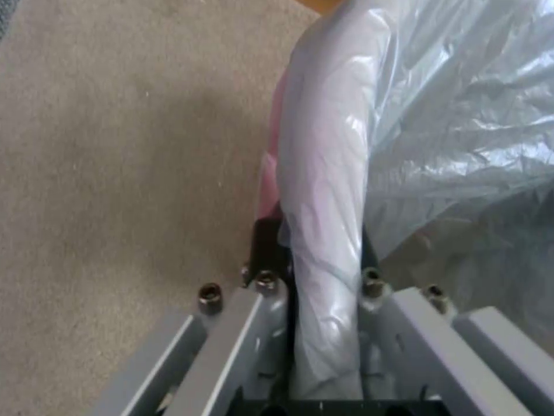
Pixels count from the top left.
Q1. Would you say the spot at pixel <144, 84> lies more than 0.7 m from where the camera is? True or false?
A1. false

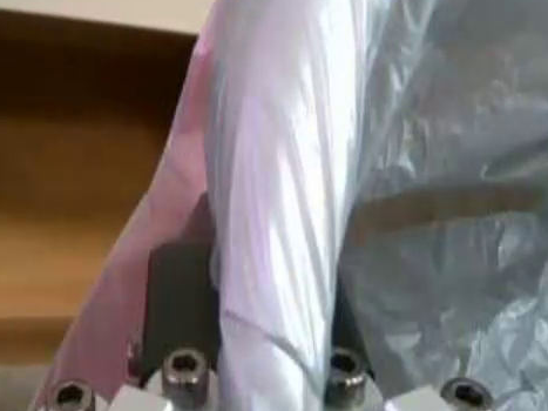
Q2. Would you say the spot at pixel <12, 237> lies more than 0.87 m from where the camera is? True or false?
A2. false

